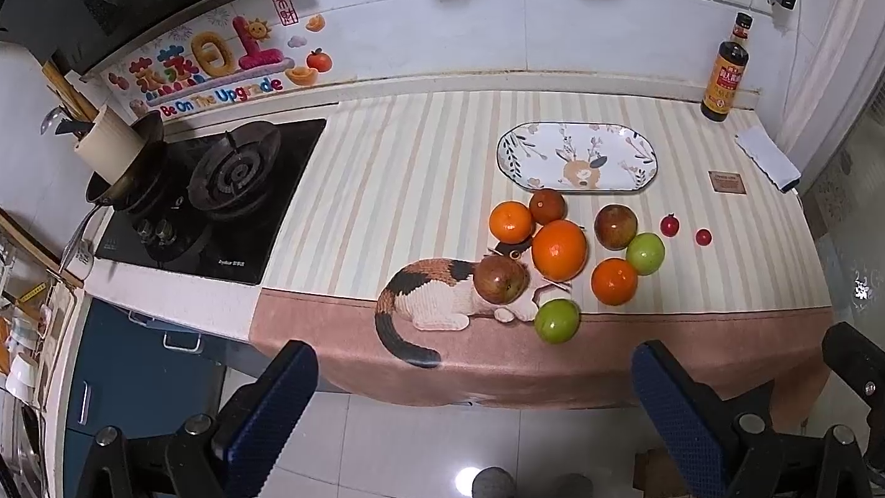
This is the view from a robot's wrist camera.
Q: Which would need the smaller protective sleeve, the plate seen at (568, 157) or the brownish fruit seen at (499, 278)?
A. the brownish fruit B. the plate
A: A
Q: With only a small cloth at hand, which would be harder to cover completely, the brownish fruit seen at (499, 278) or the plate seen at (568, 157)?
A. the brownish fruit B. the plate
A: B
